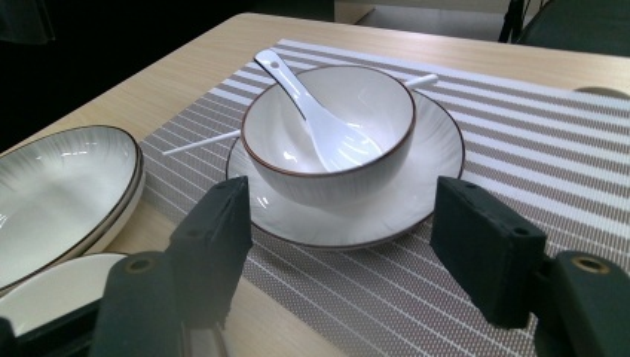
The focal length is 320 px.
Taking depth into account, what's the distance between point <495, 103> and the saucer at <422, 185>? 13.0 cm.
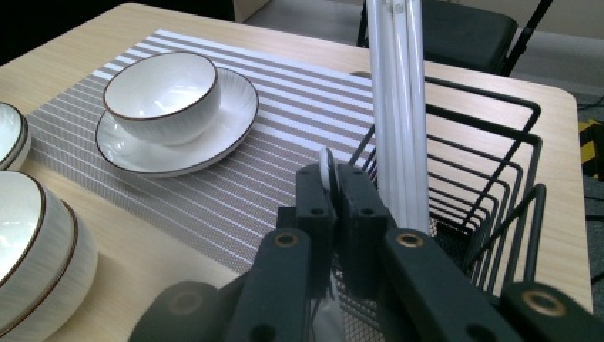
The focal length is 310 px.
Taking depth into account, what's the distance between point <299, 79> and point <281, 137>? 11.7 cm.
